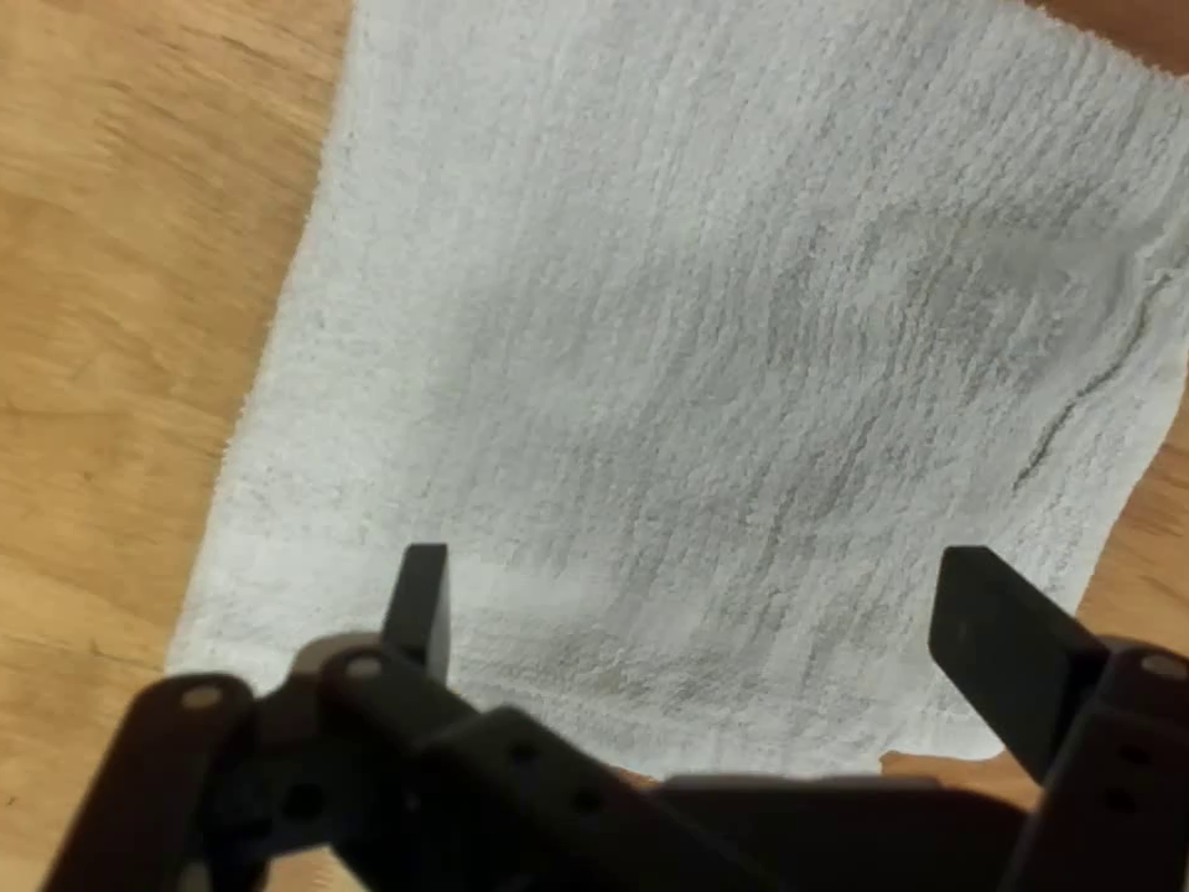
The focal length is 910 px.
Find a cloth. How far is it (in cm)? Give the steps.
Position in the image: (669, 361)
Edges: (292, 270), (1153, 455)
Size in pixels = sqrt((1153 - 292)**2 + (455 - 270)**2) = 881 px
True size ~ 22.7 cm
Depth = focal length * true size / size in pixels = 910 * 22.7 / 881 = 23.4 cm
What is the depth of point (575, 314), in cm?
21.9
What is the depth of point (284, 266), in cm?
21.6
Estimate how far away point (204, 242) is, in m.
0.213
